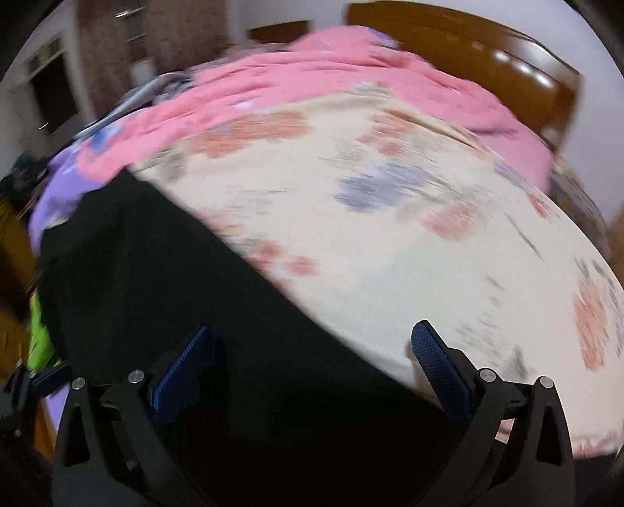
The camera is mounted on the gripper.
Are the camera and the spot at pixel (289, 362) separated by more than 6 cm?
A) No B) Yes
B
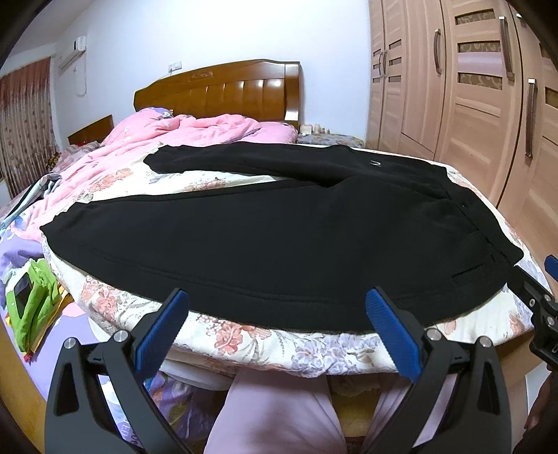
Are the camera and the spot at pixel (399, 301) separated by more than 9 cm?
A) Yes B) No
A
